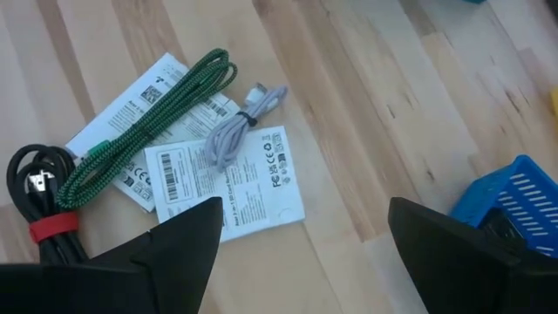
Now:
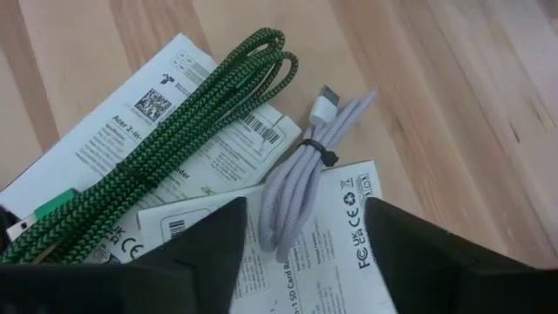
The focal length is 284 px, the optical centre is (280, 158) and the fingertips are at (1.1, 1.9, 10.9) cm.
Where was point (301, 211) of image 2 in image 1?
[233, 148]
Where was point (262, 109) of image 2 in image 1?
[217, 96]
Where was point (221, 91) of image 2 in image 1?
[190, 85]
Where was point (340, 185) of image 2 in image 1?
[261, 138]
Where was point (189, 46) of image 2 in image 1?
[173, 60]
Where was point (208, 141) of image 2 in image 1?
[184, 115]
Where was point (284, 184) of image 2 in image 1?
[224, 134]
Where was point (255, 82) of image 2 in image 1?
[211, 80]
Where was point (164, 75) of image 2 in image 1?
[157, 77]
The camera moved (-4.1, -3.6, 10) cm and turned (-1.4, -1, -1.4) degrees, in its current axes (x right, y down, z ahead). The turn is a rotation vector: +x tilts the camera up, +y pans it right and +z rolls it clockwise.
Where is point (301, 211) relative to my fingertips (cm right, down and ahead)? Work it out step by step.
In image 1: (233, 148)
Lens distortion: small
With the camera's turn undone = (233, 148) rotated by (1.4, 1, 1.4) degrees = (238, 140)
Parallax in y = 140 - 211 = -71 px
Pixels from centre = 140 - 158 = -18 px
Depth = (focal length · move down - pixels from centre · move ahead) / parallax = (284 · (-3.6) - (-18) · 10) / (-71) = (-1022.4 - (-180)) / (-71) = -842.4 / (-71) = 11.9 cm
Right of the camera = (x - centre x) · depth / focal length = (301 - 280) · 11.9 / 284 = 0.9 cm
Down from the camera = (y - centre y) · depth / focal length = (211 - 158) · 11.9 / 284 = 2.2 cm
Offset = (right, down, depth) - fingertips = (0.9, 2.2, 11.9) - (1.1, 1.9, 10.9) = (-0.2, 0.3, 1.0) cm
Would the fingertips close on that exact spot? maybe
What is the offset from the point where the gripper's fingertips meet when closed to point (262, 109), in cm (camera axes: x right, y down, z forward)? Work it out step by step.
In image 1: (217, 96)
Lens distortion: small
With the camera's turn undone = (217, 96) rotated by (1.4, 1, 1.4) degrees = (223, 87)
Parallax in x = 223 - 262 = -39 px
Pixels from centre = 223 - 280 = -57 px
Depth = (focal length · move right - pixels from centre · move ahead) / parallax = (284 · (-4.1) - (-57) · 10) / (-39) = (-1164.4 - (-570)) / (-39) = -594.4 / (-39) = 15.2 cm
Right of the camera = (x - centre x) · depth / focal length = (262 - 280) · 15.2 / 284 = -1.0 cm
Down from the camera = (y - centre y) · depth / focal length = (109 - 158) · 15.2 / 284 = -2.6 cm
Offset = (right, down, depth) - fingertips = (-1.0, -2.6, 15.2) - (1.1, 1.9, 10.9) = (-2.1, -4.5, 4.3) cm
Would the fingertips close on that exact spot? no
